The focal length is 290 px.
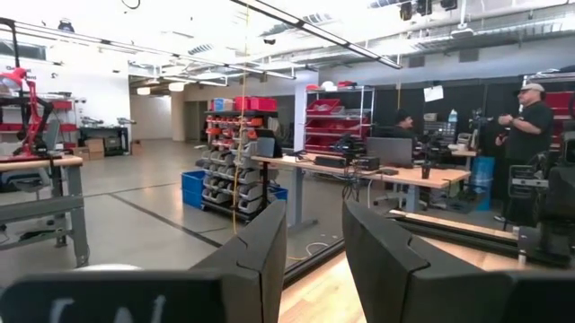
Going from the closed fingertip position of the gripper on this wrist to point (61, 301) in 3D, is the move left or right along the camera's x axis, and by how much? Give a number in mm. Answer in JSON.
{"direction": "left", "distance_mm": 38}

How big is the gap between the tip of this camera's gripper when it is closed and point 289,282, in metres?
0.439

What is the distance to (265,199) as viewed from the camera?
3363 mm

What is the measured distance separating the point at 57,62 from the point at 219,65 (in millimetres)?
2631

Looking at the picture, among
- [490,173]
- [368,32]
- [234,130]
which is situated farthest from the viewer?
[368,32]

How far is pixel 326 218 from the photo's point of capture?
3530 mm

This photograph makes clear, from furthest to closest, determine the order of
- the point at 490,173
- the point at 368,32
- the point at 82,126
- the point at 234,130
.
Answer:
the point at 82,126
the point at 368,32
the point at 490,173
the point at 234,130

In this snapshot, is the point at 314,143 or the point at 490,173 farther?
the point at 314,143

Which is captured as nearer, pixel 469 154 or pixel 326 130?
pixel 469 154

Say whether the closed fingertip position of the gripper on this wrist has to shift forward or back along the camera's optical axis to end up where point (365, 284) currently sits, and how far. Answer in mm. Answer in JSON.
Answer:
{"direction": "back", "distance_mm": 26}

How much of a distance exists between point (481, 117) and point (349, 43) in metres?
2.243

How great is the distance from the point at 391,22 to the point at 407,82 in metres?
1.068

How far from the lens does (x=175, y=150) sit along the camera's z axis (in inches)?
220.86

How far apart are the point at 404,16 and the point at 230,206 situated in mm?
3533

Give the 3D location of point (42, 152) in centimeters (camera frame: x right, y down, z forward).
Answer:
(-180.0, -8.3, 209.3)

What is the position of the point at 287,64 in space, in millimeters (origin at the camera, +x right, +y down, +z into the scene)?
(-57, -1928, 5585)

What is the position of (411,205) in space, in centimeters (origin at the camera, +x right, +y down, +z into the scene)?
(91.5, 31.3, 217.8)

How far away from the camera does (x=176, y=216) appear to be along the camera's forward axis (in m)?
3.413

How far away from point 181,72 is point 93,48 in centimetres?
142.5

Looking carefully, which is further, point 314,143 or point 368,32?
point 314,143

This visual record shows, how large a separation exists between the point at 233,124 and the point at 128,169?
2904mm

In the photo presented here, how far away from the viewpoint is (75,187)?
2138mm

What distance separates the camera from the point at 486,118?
403.4 centimetres

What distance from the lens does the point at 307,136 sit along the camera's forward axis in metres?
5.620

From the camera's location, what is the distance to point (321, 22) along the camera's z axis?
13.239 feet

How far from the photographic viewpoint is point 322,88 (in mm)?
5496

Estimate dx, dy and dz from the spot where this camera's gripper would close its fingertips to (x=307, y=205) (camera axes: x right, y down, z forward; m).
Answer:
(0.232, 0.552, 3.892)
